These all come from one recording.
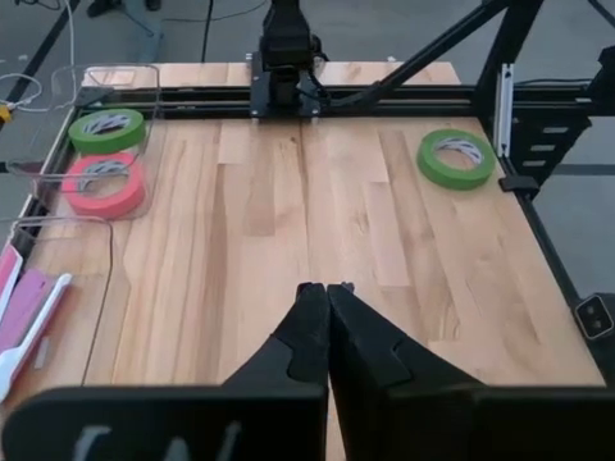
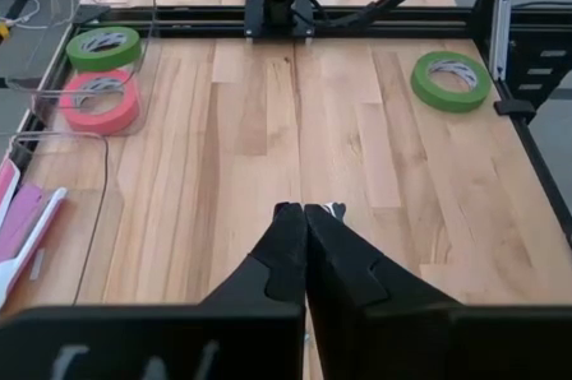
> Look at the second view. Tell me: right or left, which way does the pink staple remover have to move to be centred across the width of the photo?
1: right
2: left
1: right
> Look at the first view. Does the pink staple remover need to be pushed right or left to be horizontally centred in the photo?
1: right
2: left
1: right
